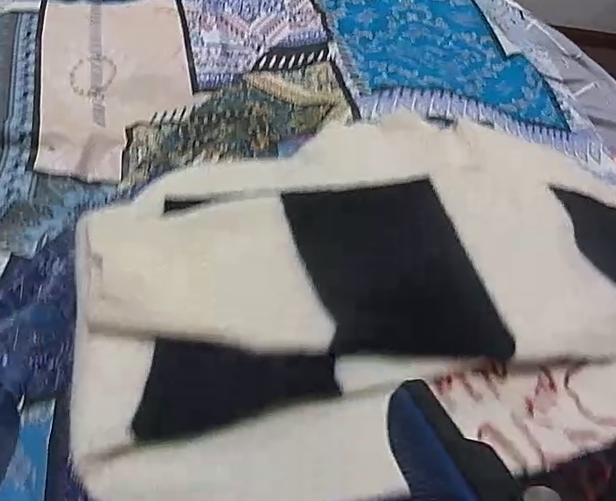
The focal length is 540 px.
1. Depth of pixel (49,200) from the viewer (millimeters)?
428 mm
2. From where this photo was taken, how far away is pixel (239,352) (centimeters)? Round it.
26 cm
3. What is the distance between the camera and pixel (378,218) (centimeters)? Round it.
31 cm
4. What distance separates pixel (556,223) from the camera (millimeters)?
331 mm
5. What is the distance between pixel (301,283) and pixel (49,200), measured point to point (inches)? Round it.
11 in
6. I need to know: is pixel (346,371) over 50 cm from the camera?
no
